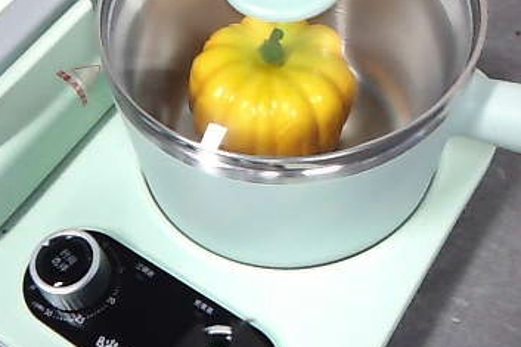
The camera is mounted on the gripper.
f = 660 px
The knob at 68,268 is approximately 3.3 cm in width.
